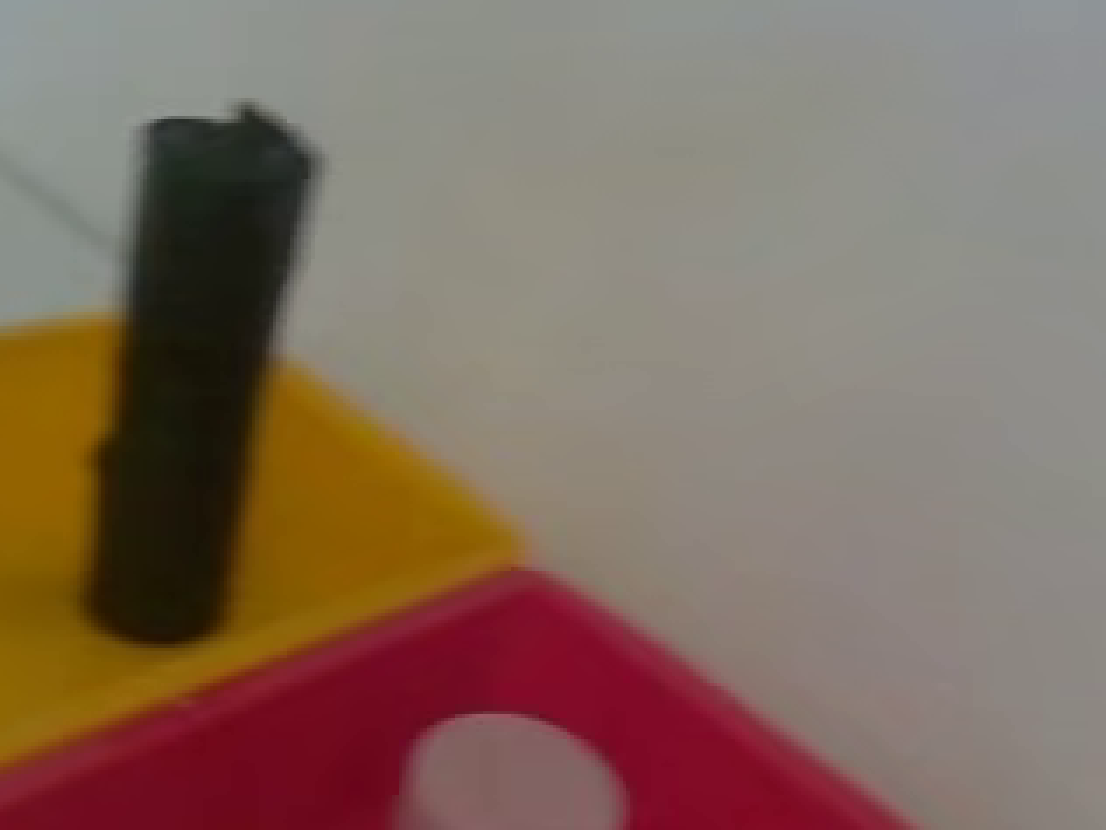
Next: overall length of the slimmer black roll. Round it.

~16 cm.

Planning a pinch grasp on the slimmer black roll: how wide is it? Round it.

~4 cm.

depth from camera for the slimmer black roll
Round it.

~36 cm.

